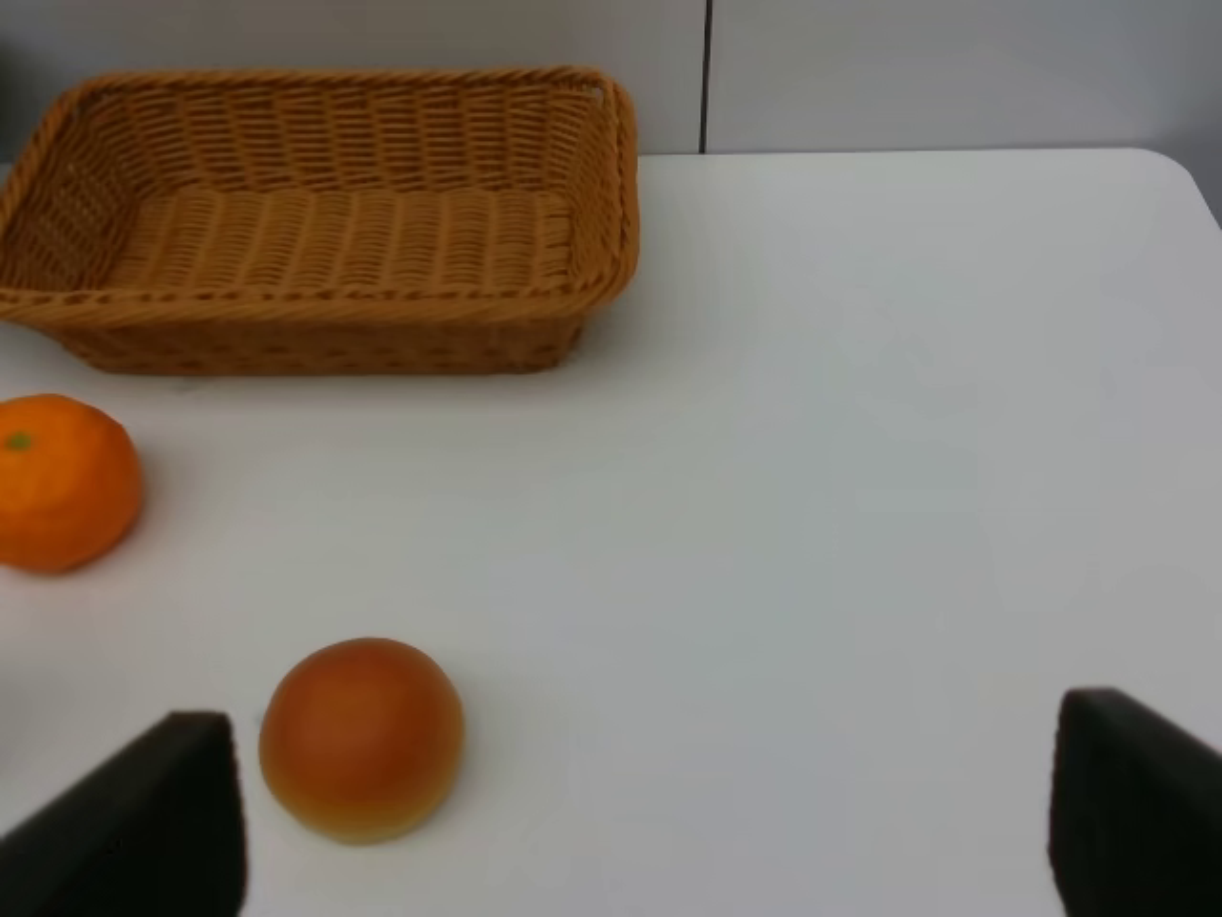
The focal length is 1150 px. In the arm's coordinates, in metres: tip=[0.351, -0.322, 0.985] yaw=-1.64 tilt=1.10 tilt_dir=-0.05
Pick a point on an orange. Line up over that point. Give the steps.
Orange: at (69, 463)
Going straight down, the gripper lands: below the image
Gap right in the image ≈ -0.222 m
Gap up in the image ≈ 0.241 m
Image right, in the arm's axes = (cos(yaw), sin(yaw)) = (cos(-1.64), sin(-1.64)) = (-0.069, -0.998)
Image up, in the arm's axes = (-sin(yaw), cos(yaw)) = (0.998, -0.069)
Move = gap right · image right + gap up · image up = -0.222 · (-0.069, -0.998) + 0.241 · (0.998, -0.069) = (0.256, 0.205) m
New position = tip + move = (0.351, -0.322) + (0.256, 0.205) = (0.607, -0.117) m
Length of the move = √(0.256² + 0.205²) = 0.328 m
Lined up before moving (within 0.02 m)? 0.328 ≥ 0.02, so no
